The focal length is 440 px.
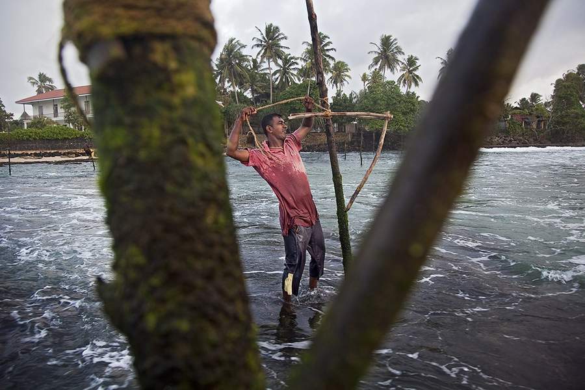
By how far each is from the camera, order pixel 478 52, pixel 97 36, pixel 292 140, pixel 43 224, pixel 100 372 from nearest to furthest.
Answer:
pixel 478 52, pixel 97 36, pixel 100 372, pixel 292 140, pixel 43 224

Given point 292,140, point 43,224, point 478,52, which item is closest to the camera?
point 478,52

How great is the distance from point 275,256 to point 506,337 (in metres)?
4.25

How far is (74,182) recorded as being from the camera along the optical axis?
24.8 meters

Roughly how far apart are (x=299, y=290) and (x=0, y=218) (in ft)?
37.6

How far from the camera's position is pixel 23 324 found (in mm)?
5410

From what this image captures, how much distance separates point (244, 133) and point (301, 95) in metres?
15.8

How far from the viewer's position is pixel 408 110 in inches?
2063

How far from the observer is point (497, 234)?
9680mm

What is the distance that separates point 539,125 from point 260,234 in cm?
6976

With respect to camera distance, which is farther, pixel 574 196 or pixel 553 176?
pixel 553 176

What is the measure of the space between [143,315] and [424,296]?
5.43 meters

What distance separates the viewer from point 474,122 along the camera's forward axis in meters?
0.68

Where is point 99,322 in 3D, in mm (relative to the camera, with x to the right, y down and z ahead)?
(-2357, 1562, 5383)

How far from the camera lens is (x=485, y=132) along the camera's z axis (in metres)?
0.70

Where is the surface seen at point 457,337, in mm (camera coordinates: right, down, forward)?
(1745, 1505, 4641)

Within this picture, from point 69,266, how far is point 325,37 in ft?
169

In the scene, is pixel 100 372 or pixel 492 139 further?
pixel 492 139

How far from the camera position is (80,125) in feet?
186

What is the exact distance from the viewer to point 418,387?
12.2 feet

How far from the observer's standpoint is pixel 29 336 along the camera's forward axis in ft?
16.7

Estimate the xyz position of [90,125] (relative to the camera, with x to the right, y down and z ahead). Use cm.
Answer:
(-50, -17, 109)

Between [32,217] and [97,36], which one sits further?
[32,217]
